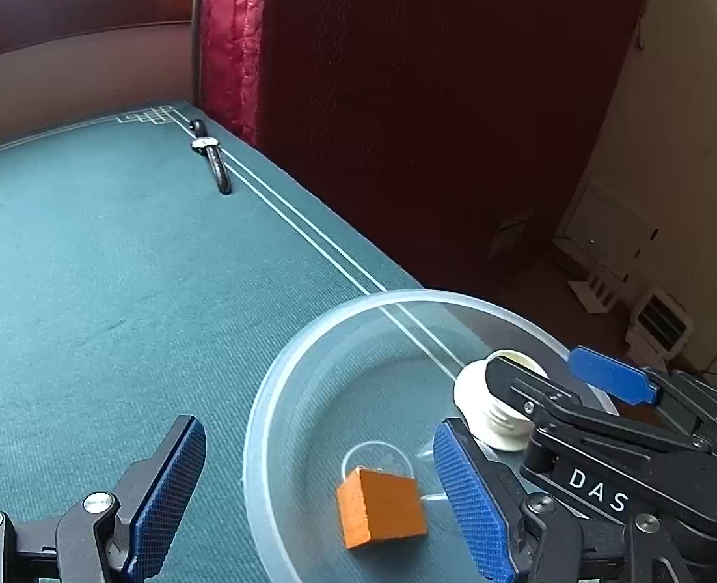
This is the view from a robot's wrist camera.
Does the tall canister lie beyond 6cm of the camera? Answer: not in the image
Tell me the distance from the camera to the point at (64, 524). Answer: about 5.3cm
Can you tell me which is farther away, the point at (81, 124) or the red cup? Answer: not in this picture
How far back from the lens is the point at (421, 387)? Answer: about 23.5cm
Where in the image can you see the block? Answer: (382, 507)
